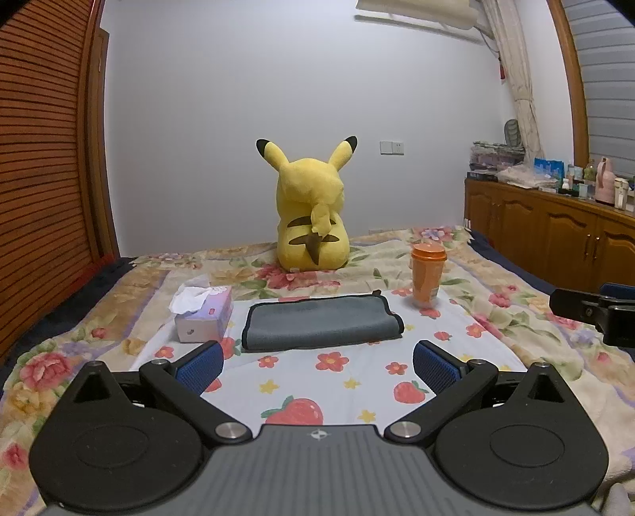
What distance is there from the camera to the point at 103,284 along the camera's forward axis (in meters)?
0.74

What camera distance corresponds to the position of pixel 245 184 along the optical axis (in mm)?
1792

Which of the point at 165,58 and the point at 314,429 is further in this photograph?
the point at 165,58

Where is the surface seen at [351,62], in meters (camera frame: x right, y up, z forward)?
(0.199, 1.409, 1.583)

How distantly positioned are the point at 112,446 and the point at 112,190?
7.372 ft

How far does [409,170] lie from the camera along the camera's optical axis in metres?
1.89

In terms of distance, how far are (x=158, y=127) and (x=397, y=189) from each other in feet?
5.55

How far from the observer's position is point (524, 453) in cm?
4.3

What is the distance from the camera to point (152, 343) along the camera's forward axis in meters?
0.51

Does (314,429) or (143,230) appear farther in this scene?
(143,230)

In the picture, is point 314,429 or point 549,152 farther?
point 549,152

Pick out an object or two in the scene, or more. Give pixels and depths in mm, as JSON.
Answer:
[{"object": "lilac cardboard tissue box", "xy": [203, 318], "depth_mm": 521}, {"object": "ribbed lid", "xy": [428, 252], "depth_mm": 607}, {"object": "larger floral quilt", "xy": [528, 314], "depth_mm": 603}, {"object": "towel", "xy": [322, 322], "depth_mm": 573}]

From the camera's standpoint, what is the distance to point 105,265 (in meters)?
0.85

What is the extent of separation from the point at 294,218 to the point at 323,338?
0.50 meters

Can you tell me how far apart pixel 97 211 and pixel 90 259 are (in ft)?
0.57

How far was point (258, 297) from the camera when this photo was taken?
77.9cm

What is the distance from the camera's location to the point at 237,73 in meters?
1.52

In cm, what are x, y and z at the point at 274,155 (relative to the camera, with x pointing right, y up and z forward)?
(-16.5, 41.6, 96.2)
